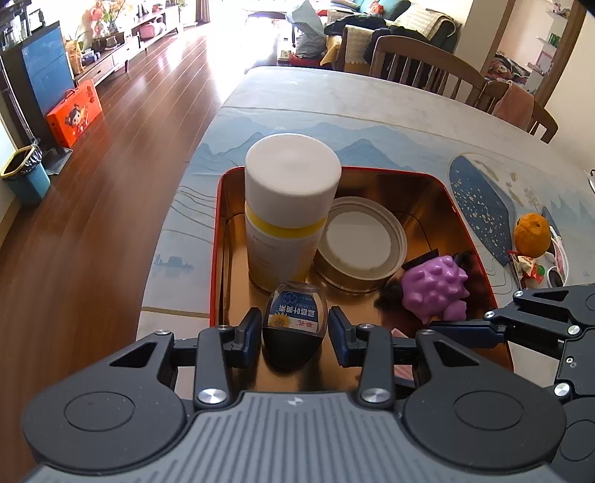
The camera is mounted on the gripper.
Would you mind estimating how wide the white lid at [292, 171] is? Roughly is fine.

4 centimetres

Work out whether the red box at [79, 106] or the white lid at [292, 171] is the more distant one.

The red box

